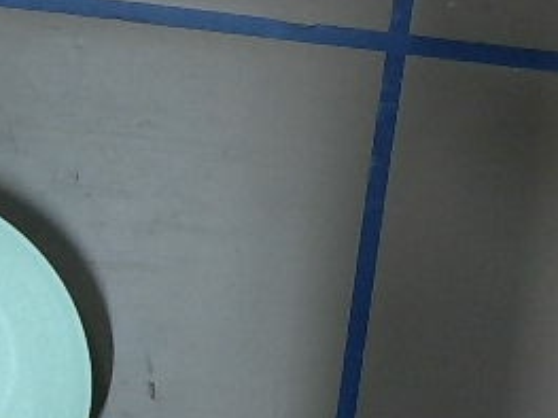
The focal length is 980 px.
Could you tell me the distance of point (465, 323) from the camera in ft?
1.68

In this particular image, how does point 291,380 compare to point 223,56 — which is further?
point 291,380

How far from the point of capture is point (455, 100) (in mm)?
488

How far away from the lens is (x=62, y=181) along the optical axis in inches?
19.53

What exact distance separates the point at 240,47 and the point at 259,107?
1.22 inches

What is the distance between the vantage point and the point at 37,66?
0.48 meters

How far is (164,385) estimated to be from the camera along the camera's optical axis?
1.697 ft

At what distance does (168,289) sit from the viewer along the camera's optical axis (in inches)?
19.97

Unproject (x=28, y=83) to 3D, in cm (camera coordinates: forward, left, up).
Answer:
(48.7, 12.5, 6.3)

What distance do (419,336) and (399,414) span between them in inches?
1.72

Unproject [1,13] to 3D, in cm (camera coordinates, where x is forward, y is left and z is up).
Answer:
(48.0, 13.8, 9.7)

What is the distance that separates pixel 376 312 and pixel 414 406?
0.06 meters

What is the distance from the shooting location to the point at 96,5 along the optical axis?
18.85 inches

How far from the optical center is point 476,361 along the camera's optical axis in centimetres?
51.4

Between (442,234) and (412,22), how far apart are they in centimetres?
10.8

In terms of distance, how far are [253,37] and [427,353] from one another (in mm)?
186

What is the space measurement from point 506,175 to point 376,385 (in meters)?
0.13

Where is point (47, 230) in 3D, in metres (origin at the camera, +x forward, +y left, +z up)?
(0.501, 0.118, -0.011)

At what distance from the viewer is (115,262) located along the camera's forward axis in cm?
50.4
